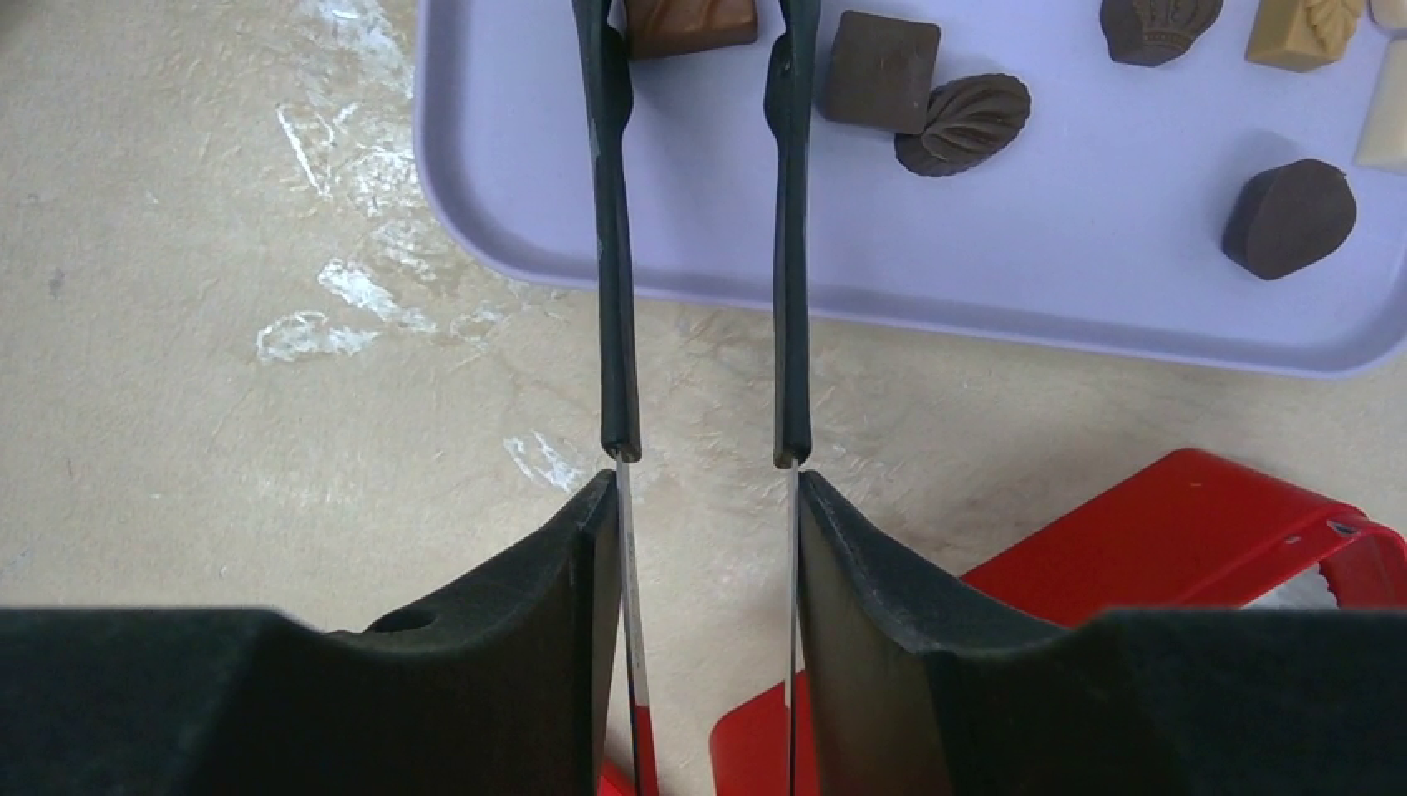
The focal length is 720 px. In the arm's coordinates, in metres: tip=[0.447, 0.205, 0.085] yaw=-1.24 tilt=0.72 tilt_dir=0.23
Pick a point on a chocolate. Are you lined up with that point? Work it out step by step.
Chocolate: at (1296, 208)
Spot straight below the gripper: (691, 418)
Offset right in the picture ≈ 0.172 m
Offset up in the picture ≈ 0.061 m
Picture right, in the arm's axes = (cos(yaw), sin(yaw)) = (cos(-1.24), sin(-1.24)) = (0.325, -0.946)
Picture up, in the arm's axes = (-sin(yaw), cos(yaw)) = (0.946, 0.325)
Move = offset right × picture right + offset up × picture up = 0.172 × (0.325, -0.946) + 0.061 × (0.946, 0.325) = (0.114, -0.143) m
New position = tip + move = (0.447, 0.205) + (0.114, -0.143) = (0.561, 0.062) m
Length of the move = √(0.114² + (-0.143)²) = 0.183 m
Lined up (within 0.02 m)? 0.183 ≥ 0.02, so no
